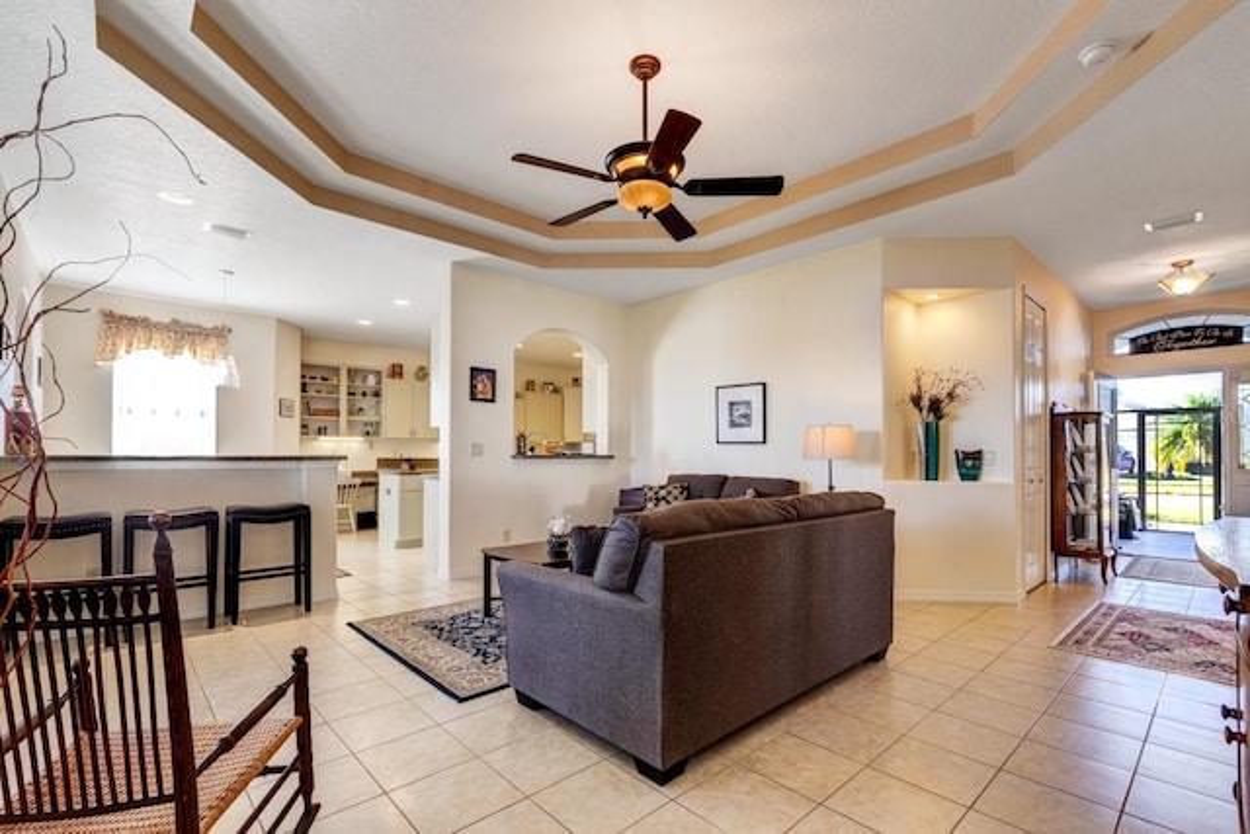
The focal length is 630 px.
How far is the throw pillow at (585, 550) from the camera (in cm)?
271.5
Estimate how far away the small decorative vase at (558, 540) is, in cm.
388.3
